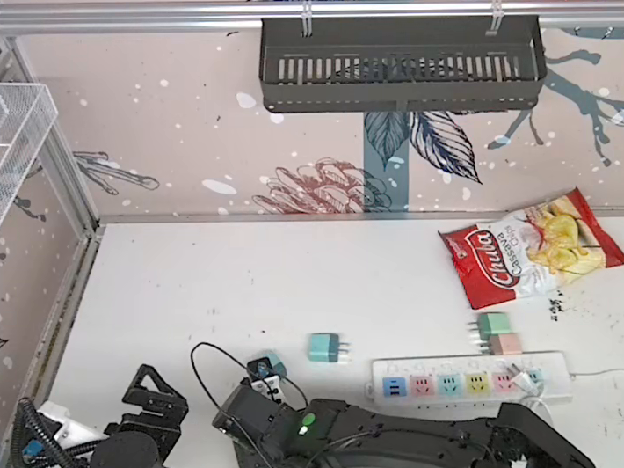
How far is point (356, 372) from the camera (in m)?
1.020
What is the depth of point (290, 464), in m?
0.674
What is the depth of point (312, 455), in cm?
65.6
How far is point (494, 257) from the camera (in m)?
1.130
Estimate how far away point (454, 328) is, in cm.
107.4
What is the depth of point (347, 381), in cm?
100.8
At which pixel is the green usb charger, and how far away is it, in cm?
(489, 324), 104.7 cm
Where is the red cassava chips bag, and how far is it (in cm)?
(525, 253), 111.5 cm
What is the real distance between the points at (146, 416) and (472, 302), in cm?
60.4
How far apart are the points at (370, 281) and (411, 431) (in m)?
0.541
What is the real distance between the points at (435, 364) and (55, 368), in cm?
61.4
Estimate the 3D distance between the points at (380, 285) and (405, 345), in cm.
13.9
